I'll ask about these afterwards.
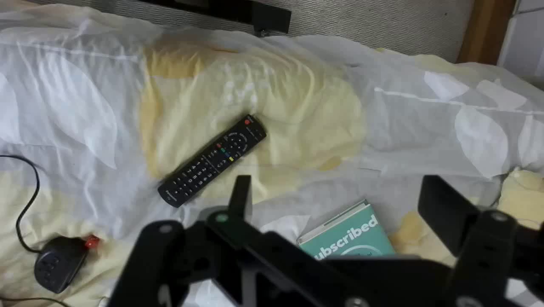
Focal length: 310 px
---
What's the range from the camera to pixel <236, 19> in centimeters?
107.9 centimetres
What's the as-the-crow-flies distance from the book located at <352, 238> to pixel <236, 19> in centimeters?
83.1 centimetres
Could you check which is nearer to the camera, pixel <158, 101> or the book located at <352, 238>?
Pixel <158, 101>
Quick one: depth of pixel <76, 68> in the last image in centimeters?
48.7 centimetres
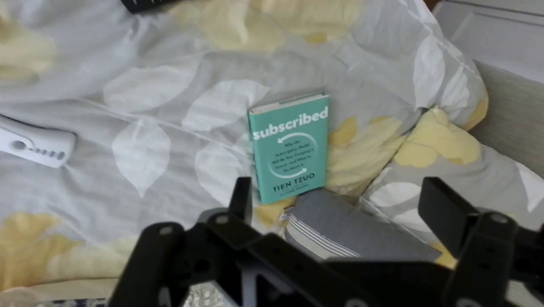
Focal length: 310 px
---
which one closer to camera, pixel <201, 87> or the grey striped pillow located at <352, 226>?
Pixel <201, 87>
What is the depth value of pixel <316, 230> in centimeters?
75.2 centimetres
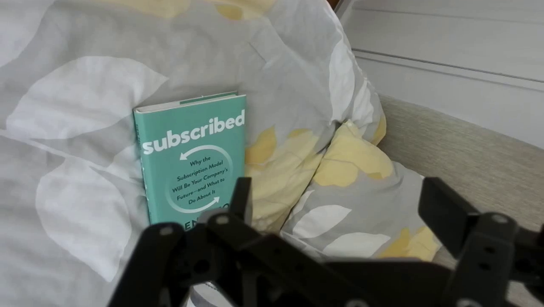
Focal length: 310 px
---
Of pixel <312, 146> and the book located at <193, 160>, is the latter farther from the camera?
No
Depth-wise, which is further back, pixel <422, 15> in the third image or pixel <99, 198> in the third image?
Pixel <422, 15> in the third image
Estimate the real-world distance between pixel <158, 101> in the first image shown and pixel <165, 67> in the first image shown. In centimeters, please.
5.7 centimetres
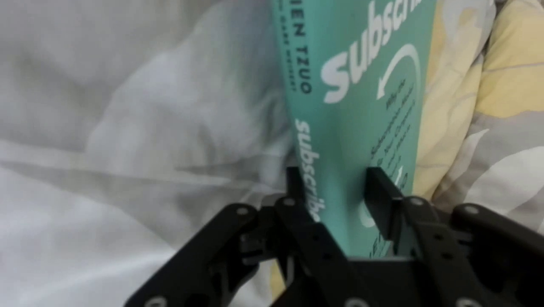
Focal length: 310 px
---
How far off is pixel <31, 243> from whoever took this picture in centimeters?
9.7 centimetres
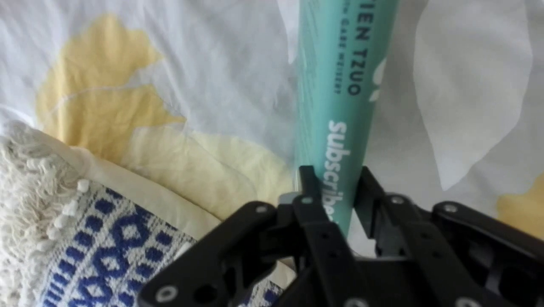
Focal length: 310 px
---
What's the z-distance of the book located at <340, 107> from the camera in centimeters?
12.5 centimetres
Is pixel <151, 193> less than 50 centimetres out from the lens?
Yes
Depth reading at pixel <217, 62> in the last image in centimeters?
31.4 centimetres
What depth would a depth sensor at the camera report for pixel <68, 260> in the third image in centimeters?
40.6 centimetres
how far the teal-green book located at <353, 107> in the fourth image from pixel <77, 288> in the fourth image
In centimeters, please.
12.2 centimetres
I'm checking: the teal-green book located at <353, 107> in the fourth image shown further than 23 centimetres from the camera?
No
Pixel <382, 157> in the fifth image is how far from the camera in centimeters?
32.7 centimetres
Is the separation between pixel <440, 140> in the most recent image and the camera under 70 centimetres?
Yes
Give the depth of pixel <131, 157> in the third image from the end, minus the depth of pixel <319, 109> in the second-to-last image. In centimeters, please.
29.9 centimetres
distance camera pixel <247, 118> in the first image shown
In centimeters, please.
51.9 centimetres
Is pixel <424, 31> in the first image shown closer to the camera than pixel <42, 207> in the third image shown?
No
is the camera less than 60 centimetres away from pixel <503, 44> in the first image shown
No
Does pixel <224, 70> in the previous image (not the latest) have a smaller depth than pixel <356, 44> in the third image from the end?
Yes
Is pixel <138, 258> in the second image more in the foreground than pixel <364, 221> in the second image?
Yes
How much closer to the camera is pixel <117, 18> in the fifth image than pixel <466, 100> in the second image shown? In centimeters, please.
45.6 centimetres
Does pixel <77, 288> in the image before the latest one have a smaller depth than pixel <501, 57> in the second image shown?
Yes
